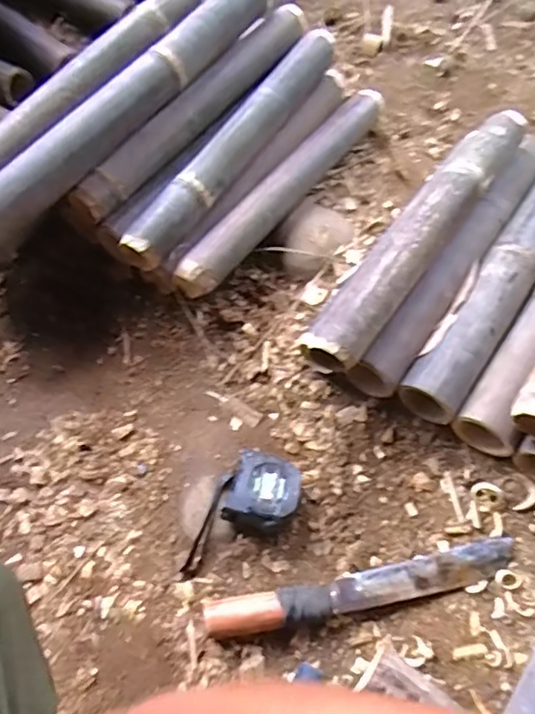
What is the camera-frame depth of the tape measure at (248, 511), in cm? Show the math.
Edges: (245, 450), (189, 579)
True span across the line of sight ≈ 16.0 cm
Span in the image = √((245 − 189)² + (579 − 450)²) = 141 px
Focal length ≈ 540 px
Depth = focal length × true span / span in the image = 540 × 16.0 / 141 = 61.3 cm
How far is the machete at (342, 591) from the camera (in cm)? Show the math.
Edges: (203, 627), (513, 554)
True span across the line of sight ≈ 34.6 cm
Span in the image = √((513 − 203)² + (627 − 554)²) = 318 px
Depth = focal length × true span / span in the image = 540 × 34.6 / 318 = 58.8 cm
